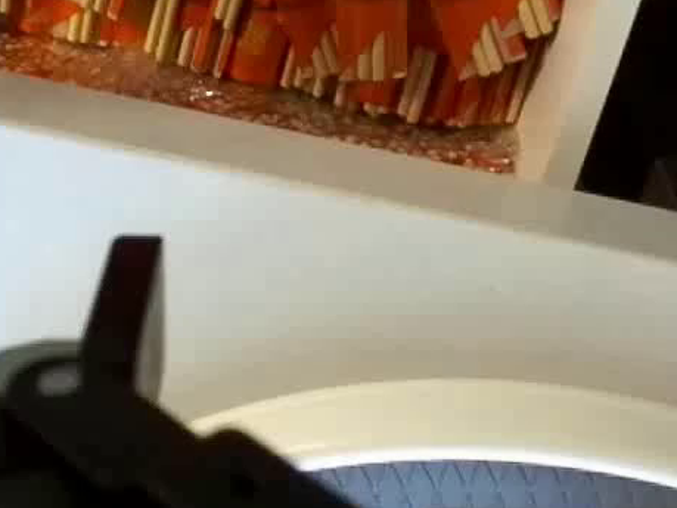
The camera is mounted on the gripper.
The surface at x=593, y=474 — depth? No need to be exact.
about 357 millimeters
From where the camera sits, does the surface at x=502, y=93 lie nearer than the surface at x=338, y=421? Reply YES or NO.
NO
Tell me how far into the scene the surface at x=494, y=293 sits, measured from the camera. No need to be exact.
about 357 millimeters
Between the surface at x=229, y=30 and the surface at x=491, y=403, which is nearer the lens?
the surface at x=491, y=403
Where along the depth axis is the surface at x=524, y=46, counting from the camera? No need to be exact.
about 432 millimeters
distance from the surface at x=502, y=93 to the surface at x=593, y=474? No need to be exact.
about 171 millimeters
